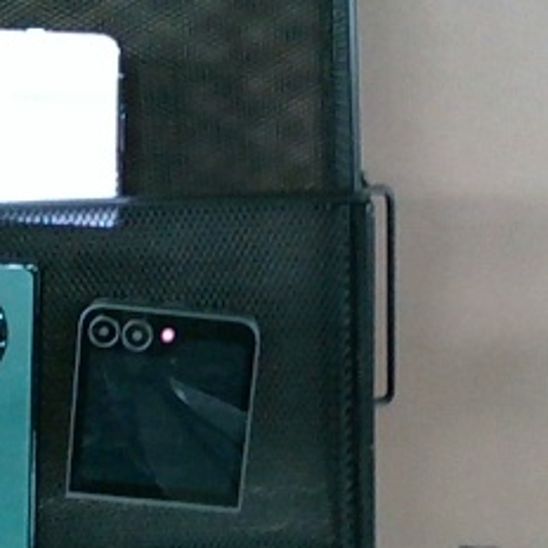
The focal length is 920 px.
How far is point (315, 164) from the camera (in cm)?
49.1
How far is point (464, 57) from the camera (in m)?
0.483
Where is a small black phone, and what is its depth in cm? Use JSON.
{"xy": [164, 393], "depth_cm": 36.4}
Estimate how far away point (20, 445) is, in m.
0.368
